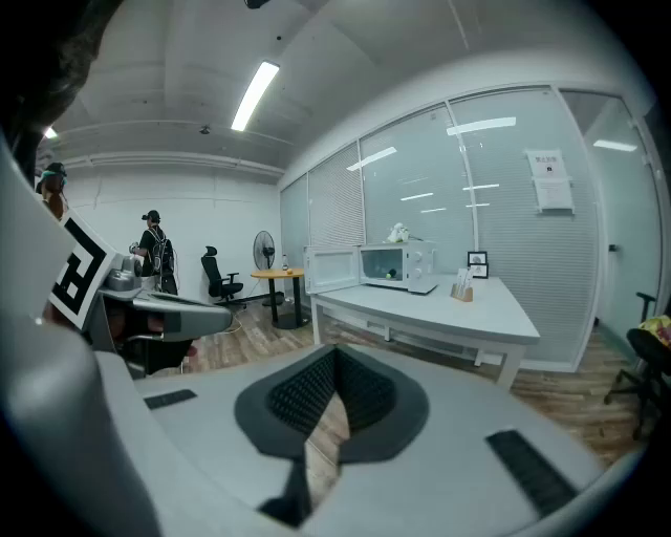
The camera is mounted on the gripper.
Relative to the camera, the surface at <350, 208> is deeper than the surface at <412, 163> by 0.61 meters.
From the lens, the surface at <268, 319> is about 2.22 meters away.
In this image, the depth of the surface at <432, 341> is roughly 1.28 meters.
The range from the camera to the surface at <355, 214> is 1.84 meters.
